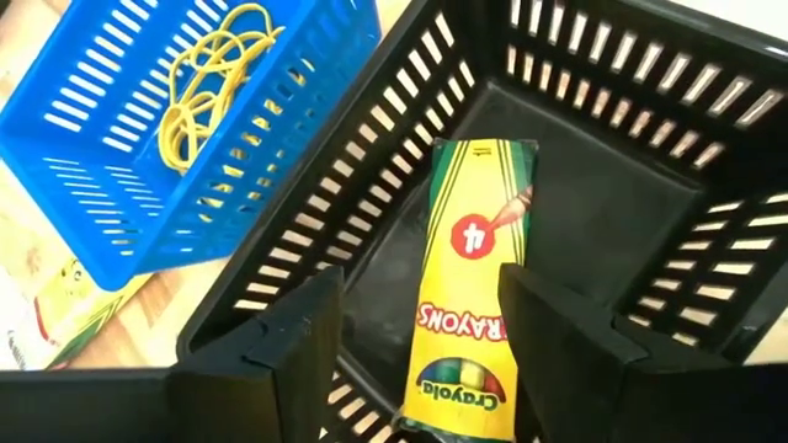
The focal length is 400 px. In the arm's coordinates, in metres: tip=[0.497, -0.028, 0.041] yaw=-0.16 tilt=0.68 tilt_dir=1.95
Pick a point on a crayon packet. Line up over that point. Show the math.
Crayon packet: at (468, 289)
Where the gripper would land: (452, 288)
Gap right in the image ≈ 0.005 m
Gap up in the image ≈ 0.000 m
Image right, in the arm's axes = (cos(yaw), sin(yaw)) = (cos(-0.16), sin(-0.16)) = (0.987, -0.159)
Image up, in the arm's axes = (-sin(yaw), cos(yaw)) = (0.159, 0.987)
Move = gap right * image right + gap up * image up = 0.005 * (0.987, -0.159) + 0.000 * (0.159, 0.987) = (0.005, -0.001) m
New position = tip + move = (0.497, -0.028) + (0.005, -0.001) = (0.502, -0.029) m
Distance to move = sqrt(0.005^2 + (-0.001)^2) = 0.005 m
Lined up before the move (within 0.02 m)? 0.005 < 0.02, so yes
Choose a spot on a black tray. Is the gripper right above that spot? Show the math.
Black tray: at (640, 185)
Where the gripper would land: (452, 288)
Gap right in the image ≈ 0.060 m
Gap up in the image ≈ 0.034 m
Image right, in the arm's axes = (cos(yaw), sin(yaw)) = (cos(-0.16), sin(-0.16)) = (0.987, -0.159)
Image up, in the arm's axes = (-sin(yaw), cos(yaw)) = (0.159, 0.987)
Move = gap right * image right + gap up * image up = 0.060 * (0.987, -0.159) + 0.034 * (0.159, 0.987) = (0.065, 0.024) m
New position = tip + move = (0.497, -0.028) + (0.065, 0.024) = (0.562, -0.004) m
Distance to move = sqrt(0.065^2 + 0.024^2) = 0.069 m
Lined up (within 0.02 m)? 0.069 >= 0.02, so no
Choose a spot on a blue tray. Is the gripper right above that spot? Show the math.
Blue tray: at (85, 91)
Where the gripper would land: (452, 288)
Gap right in the image ≈ -0.164 m
Gap up in the image ≈ 0.091 m
Image right, in the arm's axes = (cos(yaw), sin(yaw)) = (cos(-0.16), sin(-0.16)) = (0.987, -0.159)
Image up, in the arm's axes = (-sin(yaw), cos(yaw)) = (0.159, 0.987)
Move = gap right * image right + gap up * image up = -0.164 * (0.987, -0.159) + 0.091 * (0.159, 0.987) = (-0.147, 0.116) m
New position = tip + move = (0.497, -0.028) + (-0.147, 0.116) = (0.350, 0.088) m
Distance to move = sqrt((-0.147)^2 + 0.116^2) = 0.187 m
Lined up (within 0.02 m)? 0.187 >= 0.02, so no
